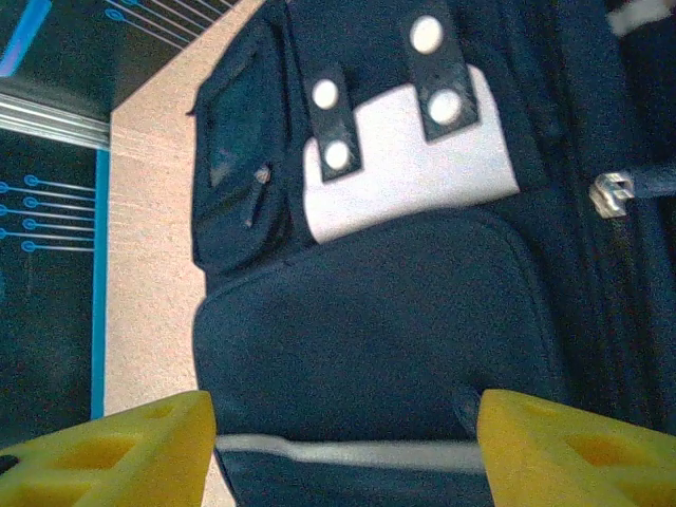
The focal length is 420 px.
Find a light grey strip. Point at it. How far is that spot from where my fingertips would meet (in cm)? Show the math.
Where the fingertips would meet: at (345, 411), depth ≈ 9.3 cm
Light grey strip: at (24, 116), depth ≈ 66.6 cm
Ahead = object depth − fingertip depth = 66.6 − 9.3 = 57.3 cm
Right of the fingertips ≈ -51.4 cm
Down from the fingertips ≈ -26.4 cm
Straight-line distance = √(ahead² + right² + down²) = √(57.3² + (-51.4)² + (-26.4)²) = 81.4 cm
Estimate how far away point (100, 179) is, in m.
0.754
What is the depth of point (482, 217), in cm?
17.4
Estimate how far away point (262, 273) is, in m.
0.255
